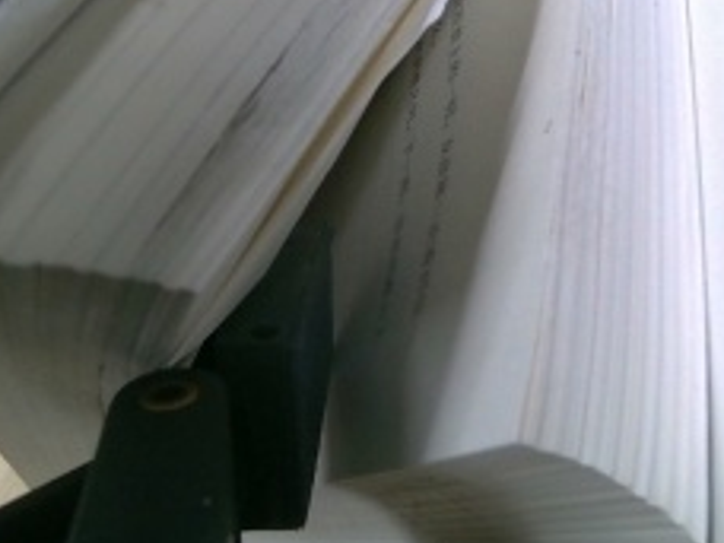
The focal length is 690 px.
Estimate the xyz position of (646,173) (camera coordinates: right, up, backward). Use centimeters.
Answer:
(3.3, 1.2, -7.9)

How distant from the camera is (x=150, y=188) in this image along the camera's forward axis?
7.6cm

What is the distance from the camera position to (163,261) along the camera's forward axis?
74 mm

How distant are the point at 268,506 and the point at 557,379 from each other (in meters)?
0.034

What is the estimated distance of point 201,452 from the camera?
0.201 feet

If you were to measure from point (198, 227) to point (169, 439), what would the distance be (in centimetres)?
2.4

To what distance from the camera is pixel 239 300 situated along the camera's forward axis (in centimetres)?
8.1

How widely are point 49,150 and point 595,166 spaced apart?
6.0cm

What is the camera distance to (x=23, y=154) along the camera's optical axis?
2.87 inches

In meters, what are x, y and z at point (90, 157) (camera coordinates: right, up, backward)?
(-0.029, 0.012, -0.075)

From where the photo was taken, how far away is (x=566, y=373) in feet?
0.217

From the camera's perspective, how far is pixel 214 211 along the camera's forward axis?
3.06 inches

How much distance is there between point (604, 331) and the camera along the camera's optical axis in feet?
0.225

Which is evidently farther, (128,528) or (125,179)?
(125,179)

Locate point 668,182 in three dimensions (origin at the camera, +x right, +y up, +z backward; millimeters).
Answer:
(36, 10, -79)

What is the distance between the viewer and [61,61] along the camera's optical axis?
7.6cm
